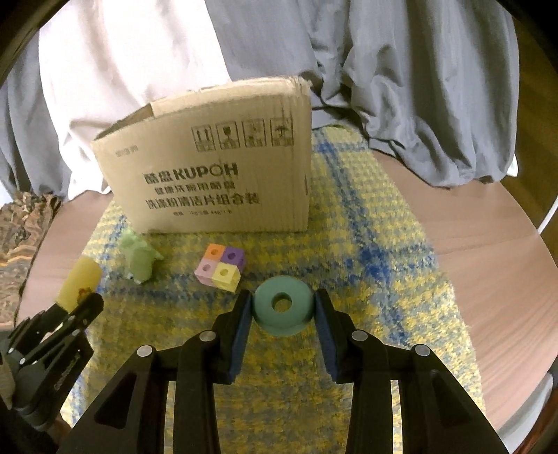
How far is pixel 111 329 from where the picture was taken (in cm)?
17.0

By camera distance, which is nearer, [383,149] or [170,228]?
[170,228]

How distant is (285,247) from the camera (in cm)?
23.2

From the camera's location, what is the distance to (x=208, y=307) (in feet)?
0.63

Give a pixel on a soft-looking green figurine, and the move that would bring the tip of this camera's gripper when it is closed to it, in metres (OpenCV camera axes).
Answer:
[137, 258], offset (-0.153, -0.017, 0.063)

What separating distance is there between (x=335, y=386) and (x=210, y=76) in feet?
1.81

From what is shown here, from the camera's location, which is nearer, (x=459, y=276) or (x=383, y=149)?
(x=459, y=276)

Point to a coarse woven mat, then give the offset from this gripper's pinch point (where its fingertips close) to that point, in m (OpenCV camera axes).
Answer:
(383, 266), offset (0.106, -0.010, 0.076)

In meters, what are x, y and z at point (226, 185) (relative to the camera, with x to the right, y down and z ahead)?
(-0.051, -0.052, 0.191)

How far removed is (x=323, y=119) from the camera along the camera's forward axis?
43.6 cm

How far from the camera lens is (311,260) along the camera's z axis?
0.22 meters

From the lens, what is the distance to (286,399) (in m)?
0.13

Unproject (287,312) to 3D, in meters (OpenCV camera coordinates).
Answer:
(0.003, 0.037, 0.109)

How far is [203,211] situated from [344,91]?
391mm

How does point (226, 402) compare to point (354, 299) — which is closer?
point (226, 402)

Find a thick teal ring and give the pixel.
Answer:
(282, 307)

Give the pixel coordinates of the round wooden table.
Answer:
(488,251)

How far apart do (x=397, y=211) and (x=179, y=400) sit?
29.4 centimetres

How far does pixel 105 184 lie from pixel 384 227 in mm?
538

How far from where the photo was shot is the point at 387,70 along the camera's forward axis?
0.28m

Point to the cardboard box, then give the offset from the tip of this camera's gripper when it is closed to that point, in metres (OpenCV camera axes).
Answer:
(223,167), offset (-0.051, -0.100, 0.047)

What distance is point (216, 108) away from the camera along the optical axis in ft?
0.44
